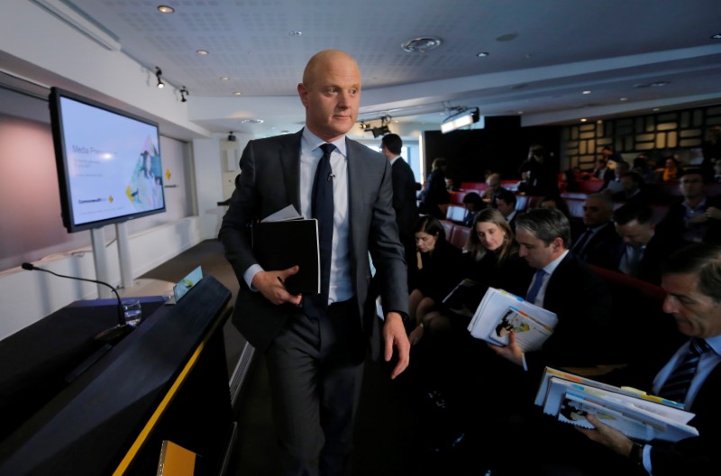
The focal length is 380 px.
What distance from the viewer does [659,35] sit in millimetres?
4781

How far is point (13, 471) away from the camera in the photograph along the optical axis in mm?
568

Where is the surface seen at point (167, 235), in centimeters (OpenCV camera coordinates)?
(-342, -4, 673)

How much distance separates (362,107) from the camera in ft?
24.1

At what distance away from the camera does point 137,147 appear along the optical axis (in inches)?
125

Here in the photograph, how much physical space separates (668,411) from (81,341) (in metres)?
1.66

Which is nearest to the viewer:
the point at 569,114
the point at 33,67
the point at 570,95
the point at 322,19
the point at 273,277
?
the point at 273,277

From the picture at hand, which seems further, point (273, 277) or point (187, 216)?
point (187, 216)

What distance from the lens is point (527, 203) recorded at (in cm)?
537

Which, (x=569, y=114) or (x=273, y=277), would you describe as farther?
(x=569, y=114)

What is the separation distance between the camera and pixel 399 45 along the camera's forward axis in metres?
4.63

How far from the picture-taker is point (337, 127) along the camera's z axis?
3.30ft

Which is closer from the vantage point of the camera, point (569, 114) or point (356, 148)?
point (356, 148)

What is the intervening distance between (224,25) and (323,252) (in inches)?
147

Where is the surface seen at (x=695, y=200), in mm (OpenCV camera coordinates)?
(3251, -363, 3695)

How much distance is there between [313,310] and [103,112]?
253 cm

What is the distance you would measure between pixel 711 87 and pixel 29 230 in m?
12.2

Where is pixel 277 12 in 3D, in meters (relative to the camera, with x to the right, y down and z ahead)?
(-0.78, -2.11, 3.55)

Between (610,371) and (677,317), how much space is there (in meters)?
0.37

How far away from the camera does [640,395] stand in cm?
105

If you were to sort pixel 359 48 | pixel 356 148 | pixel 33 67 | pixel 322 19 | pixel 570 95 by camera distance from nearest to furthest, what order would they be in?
pixel 356 148 < pixel 33 67 < pixel 322 19 < pixel 359 48 < pixel 570 95

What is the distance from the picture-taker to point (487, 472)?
1.49 m

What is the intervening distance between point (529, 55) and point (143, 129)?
4956mm
